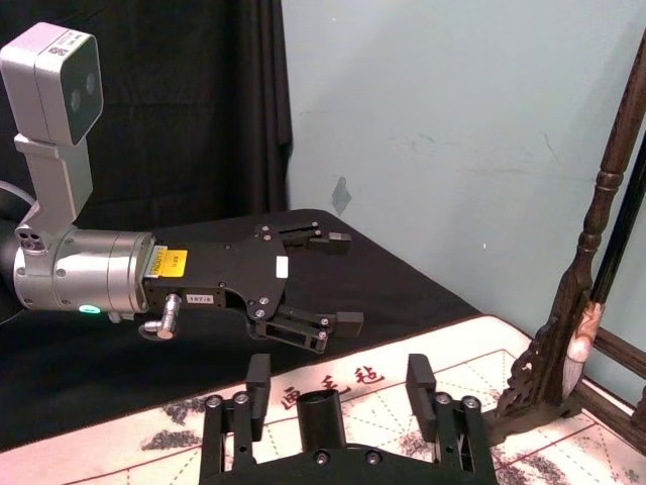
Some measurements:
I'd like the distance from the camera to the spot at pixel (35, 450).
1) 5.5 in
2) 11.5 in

2

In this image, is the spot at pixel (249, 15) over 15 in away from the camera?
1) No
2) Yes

2

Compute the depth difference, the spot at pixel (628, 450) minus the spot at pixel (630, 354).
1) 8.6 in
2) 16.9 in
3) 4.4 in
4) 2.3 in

4

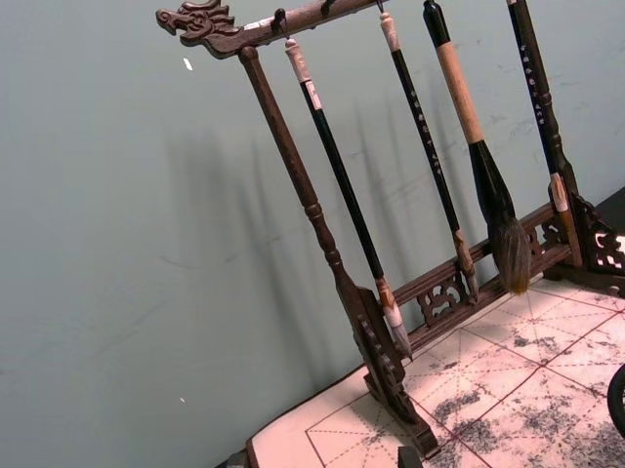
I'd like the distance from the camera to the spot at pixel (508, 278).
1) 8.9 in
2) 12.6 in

2

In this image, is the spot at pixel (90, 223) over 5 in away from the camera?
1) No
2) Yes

2

